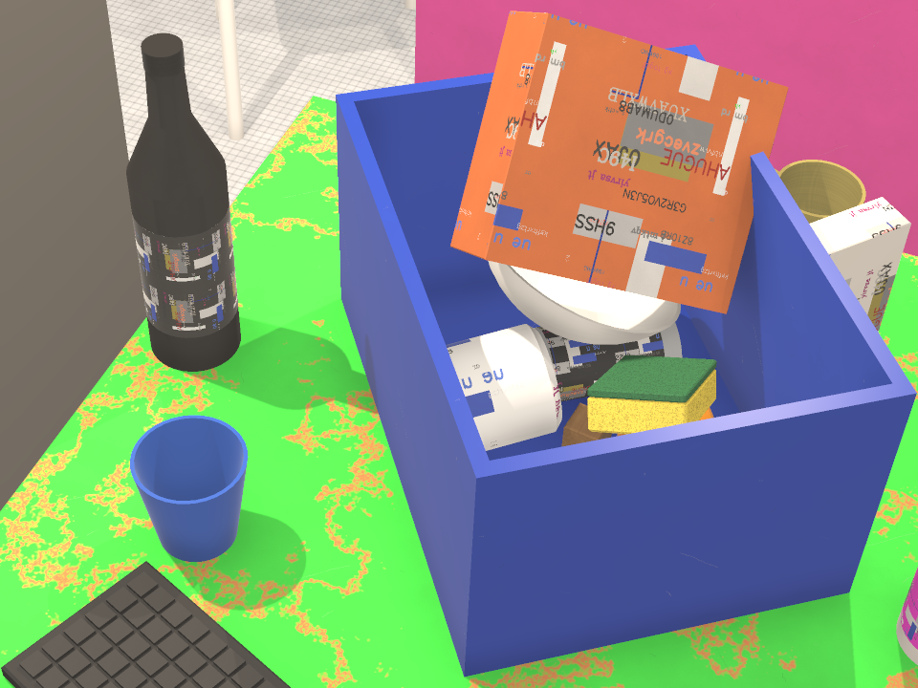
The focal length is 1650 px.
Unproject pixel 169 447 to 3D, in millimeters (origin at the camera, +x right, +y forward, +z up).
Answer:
(-216, 1234, -78)

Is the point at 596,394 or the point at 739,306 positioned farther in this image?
the point at 739,306

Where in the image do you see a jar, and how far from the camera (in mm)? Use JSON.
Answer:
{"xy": [508, 385], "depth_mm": 1221}

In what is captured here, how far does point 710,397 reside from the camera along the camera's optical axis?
48.04 inches

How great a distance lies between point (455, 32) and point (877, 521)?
865 mm

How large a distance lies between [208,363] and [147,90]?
0.262 metres

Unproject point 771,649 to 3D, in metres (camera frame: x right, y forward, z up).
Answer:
(0.227, 1.198, -0.222)

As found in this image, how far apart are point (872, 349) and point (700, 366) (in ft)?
0.495

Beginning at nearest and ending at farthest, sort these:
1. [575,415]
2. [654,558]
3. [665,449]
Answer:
[665,449]
[654,558]
[575,415]

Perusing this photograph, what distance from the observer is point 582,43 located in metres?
1.169

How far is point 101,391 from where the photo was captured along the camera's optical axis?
1.355m

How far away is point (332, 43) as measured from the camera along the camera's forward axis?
324.3 centimetres

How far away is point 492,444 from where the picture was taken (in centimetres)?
124.3

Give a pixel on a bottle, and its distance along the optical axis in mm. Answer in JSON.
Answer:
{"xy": [182, 222], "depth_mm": 1256}

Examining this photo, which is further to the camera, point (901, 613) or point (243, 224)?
point (243, 224)

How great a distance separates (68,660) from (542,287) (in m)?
0.469

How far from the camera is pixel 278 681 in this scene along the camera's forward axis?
1.149 meters

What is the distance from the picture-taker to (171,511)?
117.8 centimetres

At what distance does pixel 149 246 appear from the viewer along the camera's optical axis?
1282 mm
